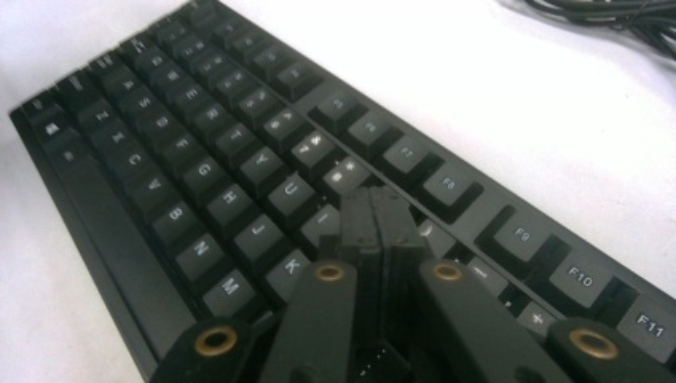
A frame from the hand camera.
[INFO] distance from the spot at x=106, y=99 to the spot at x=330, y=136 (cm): 12
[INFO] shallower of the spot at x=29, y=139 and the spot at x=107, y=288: spot at x=107, y=288
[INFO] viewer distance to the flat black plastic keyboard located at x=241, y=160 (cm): 14
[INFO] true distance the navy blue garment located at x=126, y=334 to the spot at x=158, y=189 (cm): not in the image
